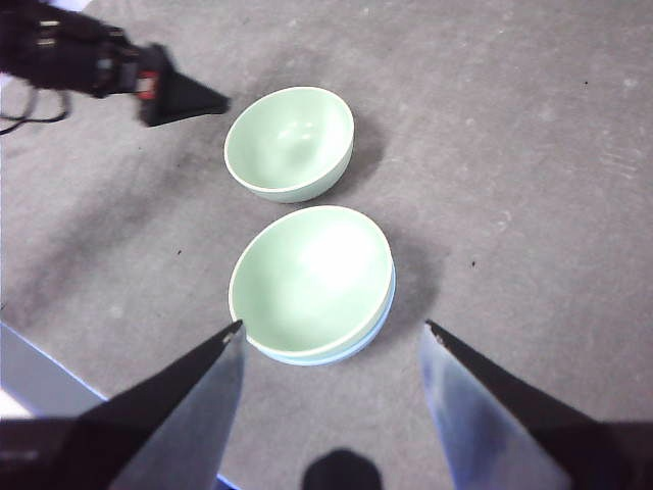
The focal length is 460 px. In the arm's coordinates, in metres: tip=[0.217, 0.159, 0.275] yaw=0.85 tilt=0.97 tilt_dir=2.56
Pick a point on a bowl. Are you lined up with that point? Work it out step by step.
Bowl: pixel (289, 145)
Spot straight below the gripper: (401, 480)
Offset right in the image ≈ -0.099 m
Offset up in the image ≈ 0.332 m
Image right, in the arm's axes = (cos(yaw), sin(yaw)) = (cos(0.85), sin(0.85)) = (0.660, 0.751)
Image up, in the arm's axes = (-sin(yaw), cos(yaw)) = (-0.751, 0.660)
Move = offset right × image right + offset up × image up = -0.099 × (0.660, 0.751) + 0.332 × (-0.751, 0.660) = (-0.315, 0.145) m
Goal = tip + move = (0.217, 0.159) + (-0.315, 0.145) = (-0.098, 0.304) m
Distance to move = √((-0.315)² + 0.145²) = 0.347 m
Lined up (within 0.02 m)? 0.347 ≥ 0.02, so no
